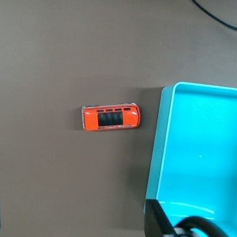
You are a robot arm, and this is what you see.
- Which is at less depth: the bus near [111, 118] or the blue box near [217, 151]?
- the bus
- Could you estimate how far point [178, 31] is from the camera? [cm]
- 55.0 cm
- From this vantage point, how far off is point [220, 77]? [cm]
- 57.4 cm
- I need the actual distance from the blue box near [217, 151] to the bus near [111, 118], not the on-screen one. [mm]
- 264 mm
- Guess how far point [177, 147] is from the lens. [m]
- 0.578 m
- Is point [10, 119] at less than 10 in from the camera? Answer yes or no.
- no
